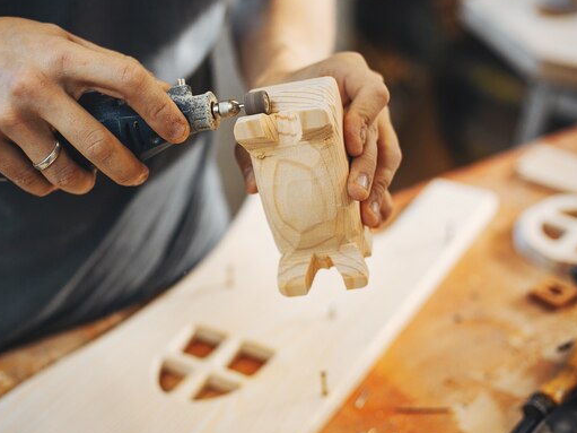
(1) What is the maximum extent of the carved wooden figure?
(A) 3.1 inches
(B) 5.6 inches
Solution: B
(2) Please tell me whether the window cutout at pixel (250, 360) or the carved wooden figure is farther from the camera.
(A) the window cutout
(B) the carved wooden figure
Solution: A
